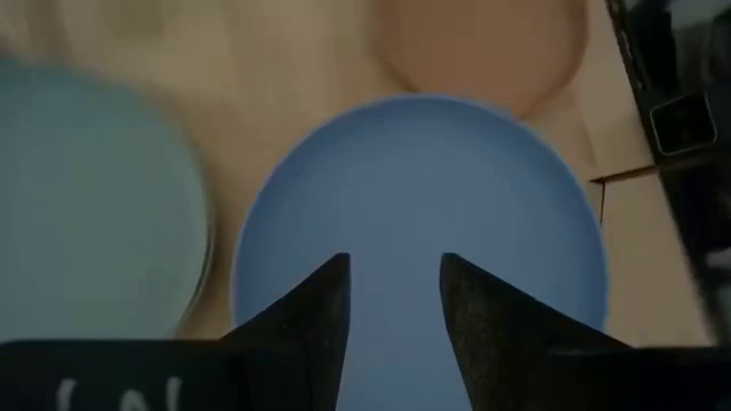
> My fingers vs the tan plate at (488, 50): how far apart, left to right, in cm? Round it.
Right 9 centimeters
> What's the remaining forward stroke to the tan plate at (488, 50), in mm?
242 millimeters
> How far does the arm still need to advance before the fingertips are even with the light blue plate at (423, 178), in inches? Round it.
5 inches
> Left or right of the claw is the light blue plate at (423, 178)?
Right
